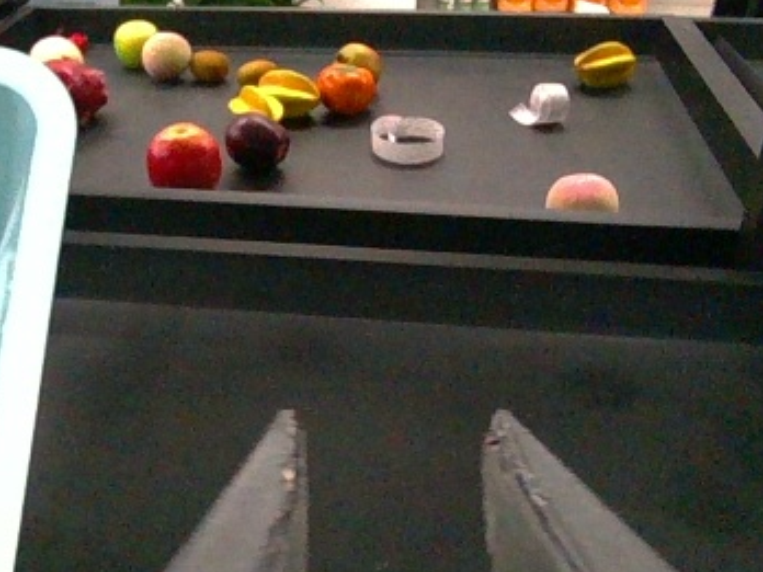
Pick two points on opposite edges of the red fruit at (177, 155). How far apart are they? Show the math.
True size: about 9.0 cm
Edge pixels: (147, 155), (220, 155)
Size in pixels = 220 - 147 = 73 px
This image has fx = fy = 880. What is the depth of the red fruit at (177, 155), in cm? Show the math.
Depth = focal length * true size / size in pixels = 880 * 9.0 / 73 = 108.5 cm
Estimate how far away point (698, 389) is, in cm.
76.3
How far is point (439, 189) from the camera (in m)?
1.096
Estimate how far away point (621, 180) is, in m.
1.109
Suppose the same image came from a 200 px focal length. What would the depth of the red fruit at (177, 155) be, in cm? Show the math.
Depth = focal length * true size / size in pixels = 200 * 9.0 / 73 = 24.7 cm
